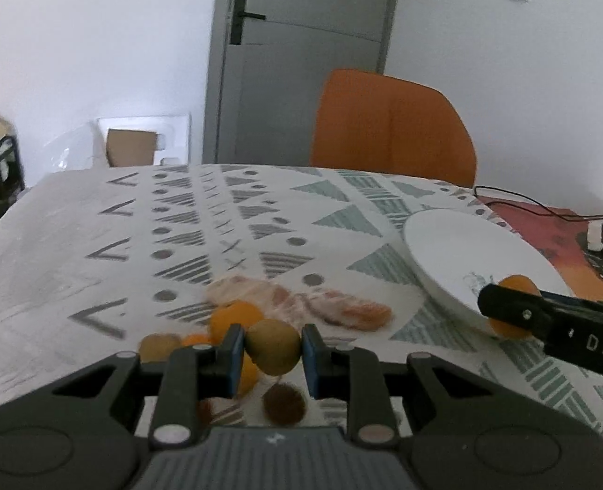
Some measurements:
### From where this photo was taken, how far away is the point at (127, 79)? Give it in inches. Use a full sentence.
The camera depth at the point at (127, 79) is 53.4 inches.

### The point at (547, 214) and the point at (120, 170): which one is nearer to the camera? Use a full sentence.
Looking at the point at (547, 214) and the point at (120, 170), what sits nearer the lens is the point at (120, 170).

### Estimate the distance between the camera and the point at (521, 140). Give it in inches. Use a full sentence.
Looking through the camera, the point at (521, 140) is about 37.1 inches away.

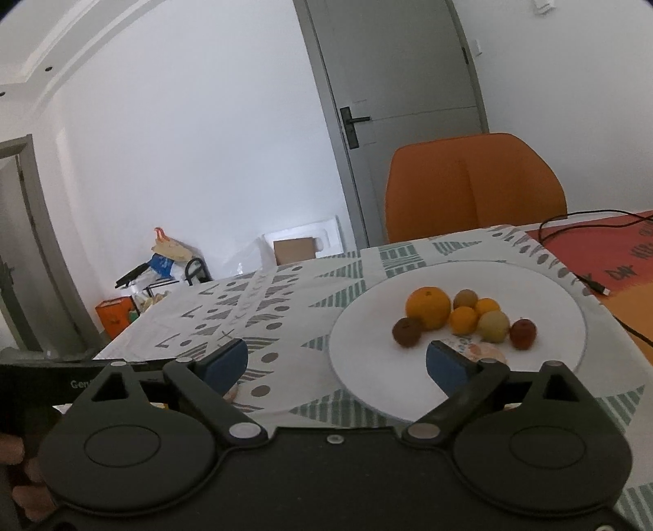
### From where this photo was taken, how far away is the point at (571, 235)? Give it in inches. Use a full sentence.
The camera depth at the point at (571, 235) is 15.1 inches.

### The point at (315, 337) and the point at (214, 58): which one is nearer to the camera? Use a full sentence.
Looking at the point at (315, 337) and the point at (214, 58), what sits nearer the lens is the point at (315, 337).

### Estimate the distance between the camera and the point at (396, 287). Give it in inches. Use a full sentence.
Looking through the camera, the point at (396, 287) is about 12.2 inches away.

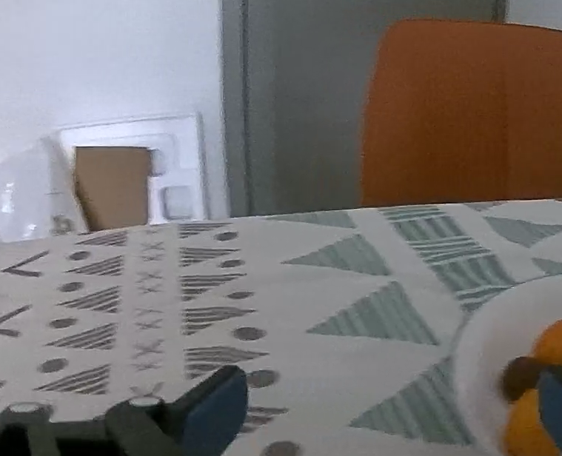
### From where this photo was taken, how far away is the point at (455, 183)? Give it in inches. Use a full sentence.
The camera depth at the point at (455, 183) is 28.4 inches.

### The point at (358, 270) and the point at (267, 394): which one is nearer to the camera? Use a full sentence.
Looking at the point at (358, 270) and the point at (267, 394), what sits nearer the lens is the point at (267, 394).

### Estimate the distance between the camera and the point at (345, 3). Give it in inches. Use a full sentence.
Looking through the camera, the point at (345, 3) is about 61.4 inches away.

